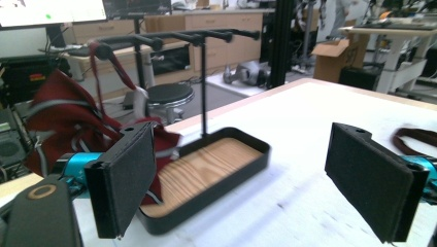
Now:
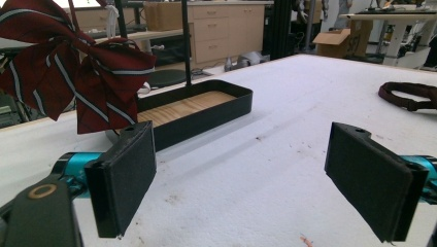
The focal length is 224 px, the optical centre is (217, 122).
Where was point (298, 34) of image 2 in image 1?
[296, 42]
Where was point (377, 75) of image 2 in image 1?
[386, 113]
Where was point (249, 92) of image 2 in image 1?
[267, 147]
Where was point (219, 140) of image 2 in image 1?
[242, 208]
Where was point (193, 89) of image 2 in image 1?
[209, 138]
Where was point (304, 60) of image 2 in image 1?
[309, 89]
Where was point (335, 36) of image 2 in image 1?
[333, 48]
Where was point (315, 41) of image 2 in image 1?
[314, 52]
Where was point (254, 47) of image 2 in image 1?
[252, 55]
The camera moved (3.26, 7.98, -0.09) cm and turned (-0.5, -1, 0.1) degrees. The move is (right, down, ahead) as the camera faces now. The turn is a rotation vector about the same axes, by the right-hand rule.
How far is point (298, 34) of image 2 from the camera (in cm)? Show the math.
Match in image 1: (296, 42)
Lens distortion: small
With the camera's turn undone = (296, 42) rotated by (0.5, 1, -0.1) degrees = (301, 39)
Disparity in y = 39 - 34 = 5 px, too small to triangulate
Depth by eye ~ 344.4 cm
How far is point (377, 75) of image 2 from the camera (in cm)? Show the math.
Match in image 1: (386, 113)
Lens distortion: small
With the camera's turn undone = (386, 113) rotated by (0.5, 1, -0.1) degrees = (392, 111)
Disparity in y = 111 - 75 = 36 px
Pixels from centre = 111 - 122 = -11 px
Depth = (focal length * move down - pixels from centre * move ahead) / disparity = (224 * 7.98 - (-11) * (-0.09)) / 36 = (1787.52 - 0.99) / 36 = 1786.53 / 36 = 49.6 cm
